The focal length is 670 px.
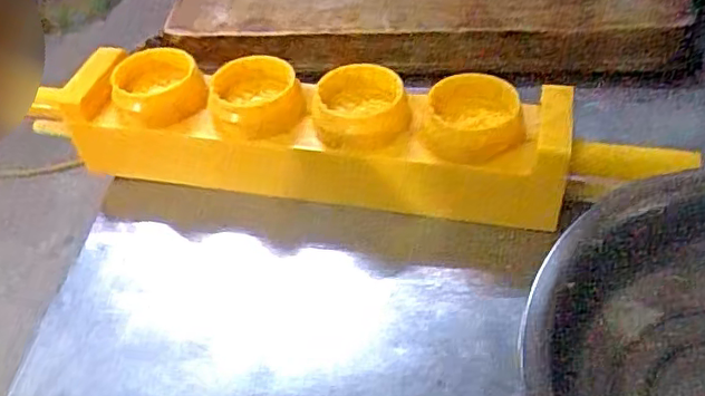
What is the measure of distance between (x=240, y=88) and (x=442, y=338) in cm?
29.3

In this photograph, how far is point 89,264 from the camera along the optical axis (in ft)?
1.885

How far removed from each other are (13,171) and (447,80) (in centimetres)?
169.0

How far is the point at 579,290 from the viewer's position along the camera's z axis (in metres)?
0.446

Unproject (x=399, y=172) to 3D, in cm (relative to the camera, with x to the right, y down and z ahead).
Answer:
(3.9, -2.1, 55.3)

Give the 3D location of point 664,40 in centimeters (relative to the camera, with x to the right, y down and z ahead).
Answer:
(31.5, -15.9, 67.5)

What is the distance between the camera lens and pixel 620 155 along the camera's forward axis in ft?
1.756

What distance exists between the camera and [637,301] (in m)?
0.451

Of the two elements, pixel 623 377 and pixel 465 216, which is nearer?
pixel 623 377

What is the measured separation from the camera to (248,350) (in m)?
0.513

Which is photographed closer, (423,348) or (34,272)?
(423,348)

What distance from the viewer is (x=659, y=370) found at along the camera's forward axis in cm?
44.3

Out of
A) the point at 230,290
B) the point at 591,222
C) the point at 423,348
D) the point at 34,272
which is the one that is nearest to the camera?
the point at 591,222

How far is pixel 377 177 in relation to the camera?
56.5cm

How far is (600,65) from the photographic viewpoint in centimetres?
69.8

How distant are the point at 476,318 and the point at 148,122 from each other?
0.335 meters

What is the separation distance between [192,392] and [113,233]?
181mm

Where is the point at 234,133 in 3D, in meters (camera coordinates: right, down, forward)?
(-0.100, -0.055, 0.571)

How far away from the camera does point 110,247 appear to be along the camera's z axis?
23.07 inches

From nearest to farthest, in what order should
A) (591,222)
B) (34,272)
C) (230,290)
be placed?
(591,222), (230,290), (34,272)

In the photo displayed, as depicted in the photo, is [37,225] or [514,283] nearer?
[514,283]

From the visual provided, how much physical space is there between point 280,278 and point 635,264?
0.272 meters

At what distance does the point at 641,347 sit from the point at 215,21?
1.887 feet
